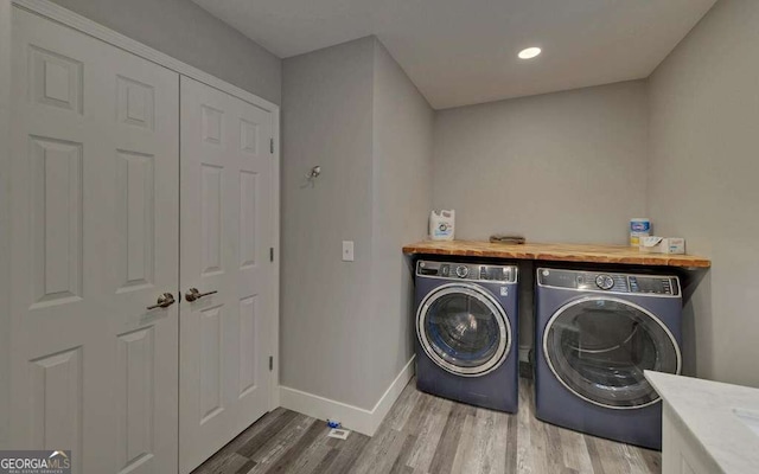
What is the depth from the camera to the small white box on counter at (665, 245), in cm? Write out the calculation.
Opposite edges: (639, 243), (685, 246)
Actual size across the view ≈ 28.4 cm
Size in pixels = √((685 - 639)² + (246 - 243)²) = 46 px
Focal length ≈ 300 px
Distance = focal length · actual size / size in pixels = 300 · 28.4 / 46 = 185.2 cm
